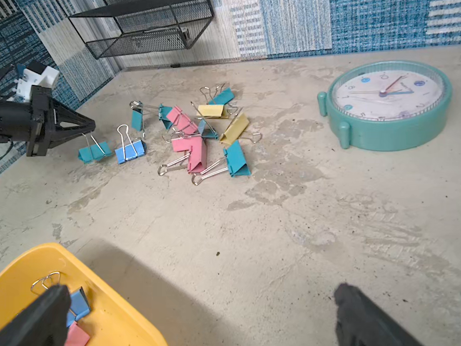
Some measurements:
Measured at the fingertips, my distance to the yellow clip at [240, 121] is 360 millimeters.
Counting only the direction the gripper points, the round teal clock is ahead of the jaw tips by 254 millimeters.
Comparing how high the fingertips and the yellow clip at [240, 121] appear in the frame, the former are lower.
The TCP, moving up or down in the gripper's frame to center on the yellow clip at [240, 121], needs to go 79 millimeters down.
